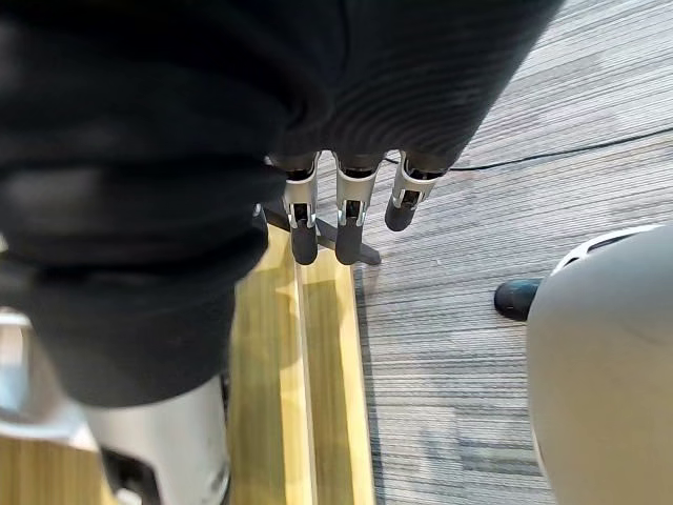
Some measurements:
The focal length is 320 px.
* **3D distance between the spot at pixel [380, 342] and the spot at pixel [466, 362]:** 5.8 in
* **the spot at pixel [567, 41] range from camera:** 19.4 in
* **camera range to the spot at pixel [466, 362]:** 20.4 in
